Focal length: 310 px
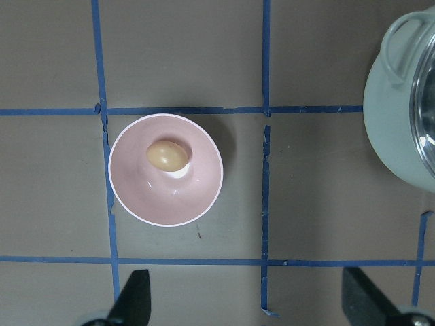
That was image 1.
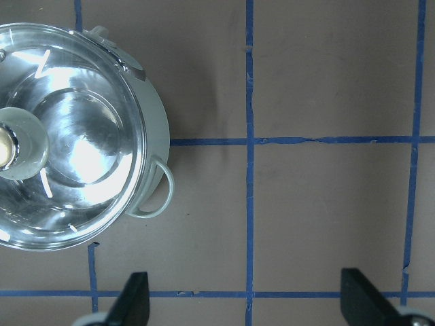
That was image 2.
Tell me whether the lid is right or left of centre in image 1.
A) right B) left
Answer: A)
